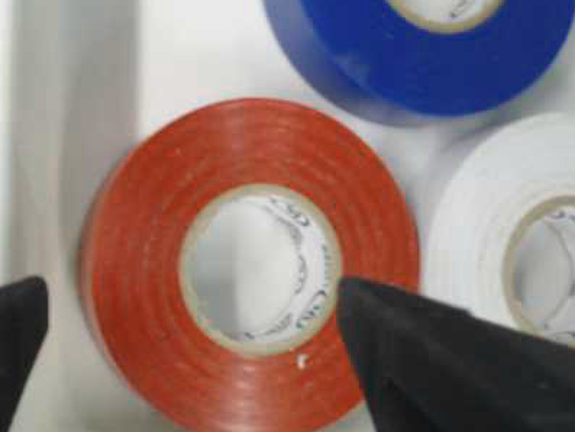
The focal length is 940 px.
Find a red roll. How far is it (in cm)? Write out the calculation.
Location: (273, 386)
Edges: (171, 417), (321, 113)
Span in the image = √((321 − 171)² + (417 − 113)²) = 339 px
Actual span ≈ 7.3 cm
Depth = focal length × actual span / span in the image = 940 × 7.3 / 339 = 20.2 cm
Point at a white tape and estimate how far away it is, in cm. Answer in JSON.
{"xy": [539, 209], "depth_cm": 22.0}
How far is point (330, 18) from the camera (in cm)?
20.4
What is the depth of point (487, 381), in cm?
9.7
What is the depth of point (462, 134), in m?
0.233
